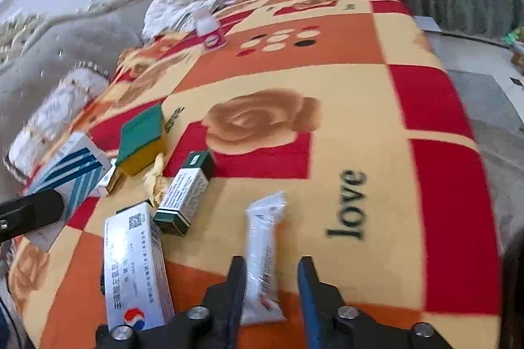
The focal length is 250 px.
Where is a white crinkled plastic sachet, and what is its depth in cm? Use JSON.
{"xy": [265, 238], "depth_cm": 14.9}
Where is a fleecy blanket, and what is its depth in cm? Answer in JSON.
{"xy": [347, 45], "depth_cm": 29.7}
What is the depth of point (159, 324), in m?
0.133
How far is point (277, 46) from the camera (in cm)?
35.7
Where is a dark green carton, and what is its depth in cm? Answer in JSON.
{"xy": [185, 197], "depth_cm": 18.9}
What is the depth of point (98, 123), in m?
0.464
